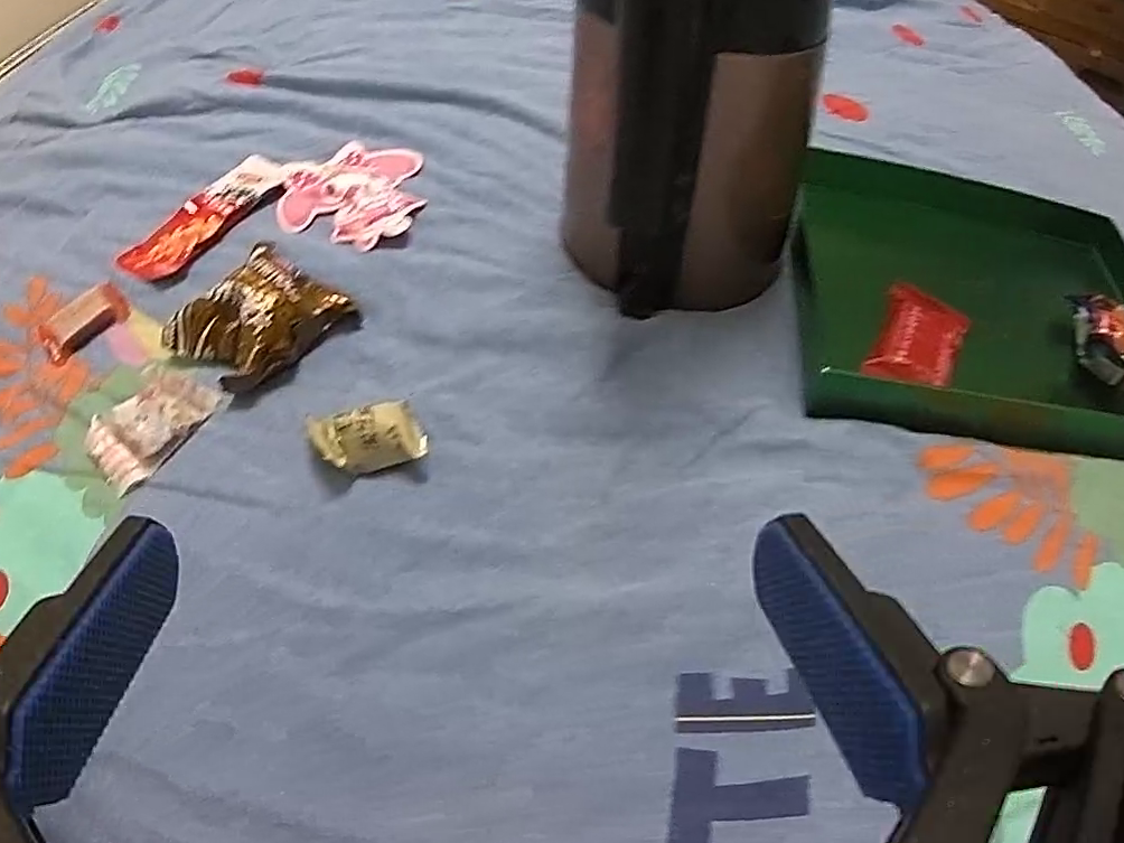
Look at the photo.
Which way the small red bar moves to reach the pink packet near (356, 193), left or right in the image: right.
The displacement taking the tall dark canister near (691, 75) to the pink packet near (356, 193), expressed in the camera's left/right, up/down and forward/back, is 155 mm left, 11 mm down and 191 mm forward.
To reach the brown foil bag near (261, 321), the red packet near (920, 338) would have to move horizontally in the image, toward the left.
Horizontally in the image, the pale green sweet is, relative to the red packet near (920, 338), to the left.
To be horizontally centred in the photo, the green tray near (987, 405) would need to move left.
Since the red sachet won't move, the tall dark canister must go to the left in the image to meet it.
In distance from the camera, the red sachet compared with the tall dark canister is farther.
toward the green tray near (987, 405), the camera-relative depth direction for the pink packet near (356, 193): closer
